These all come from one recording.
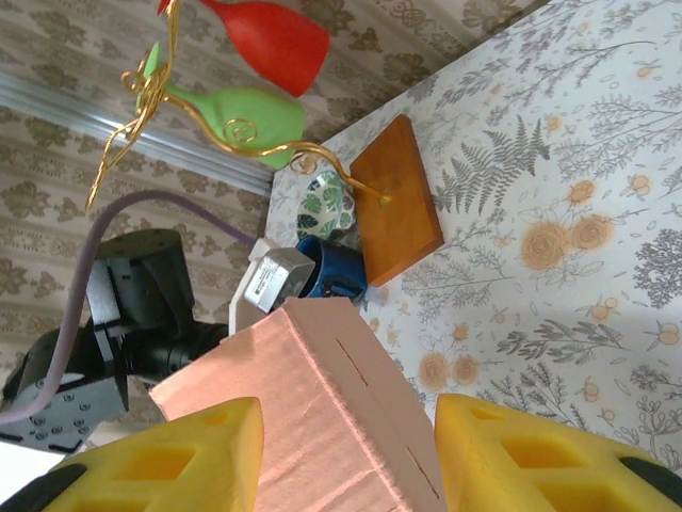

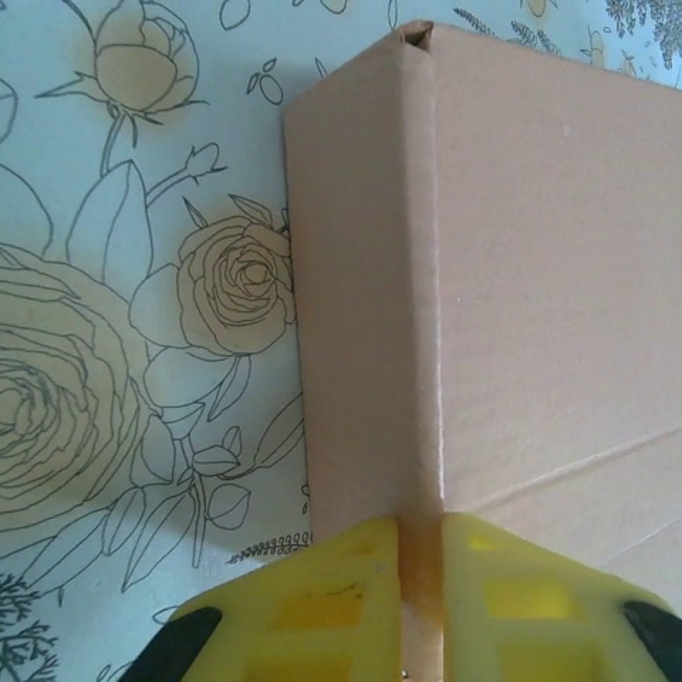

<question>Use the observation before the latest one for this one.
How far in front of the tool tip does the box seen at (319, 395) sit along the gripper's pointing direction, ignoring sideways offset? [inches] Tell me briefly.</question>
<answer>1.8 inches from the fingertips.</answer>
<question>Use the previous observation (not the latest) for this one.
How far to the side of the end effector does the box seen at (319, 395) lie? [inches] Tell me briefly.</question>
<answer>Estimate: 0.4 inches to the left.</answer>
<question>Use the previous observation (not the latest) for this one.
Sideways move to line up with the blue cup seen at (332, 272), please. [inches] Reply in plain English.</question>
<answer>For the blue cup seen at (332, 272): 0.5 inches to the left.</answer>
